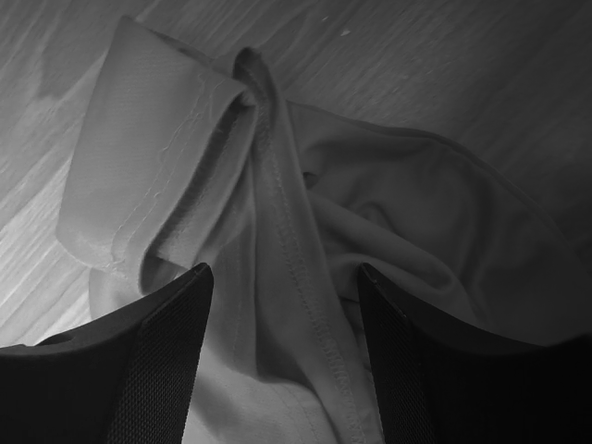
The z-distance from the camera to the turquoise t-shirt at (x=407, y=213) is 6.5 inches.
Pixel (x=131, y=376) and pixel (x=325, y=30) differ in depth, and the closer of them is pixel (x=131, y=376).
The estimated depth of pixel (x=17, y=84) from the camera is 7.3 inches.
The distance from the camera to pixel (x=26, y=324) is 8.1 inches.
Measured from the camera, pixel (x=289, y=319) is 6.1 inches away.
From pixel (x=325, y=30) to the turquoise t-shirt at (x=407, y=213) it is 3.6 inches.
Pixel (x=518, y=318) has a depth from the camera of 6.4 inches.
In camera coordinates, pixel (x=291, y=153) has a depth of 5.7 inches.
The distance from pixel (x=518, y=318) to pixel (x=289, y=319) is 4.1 inches.
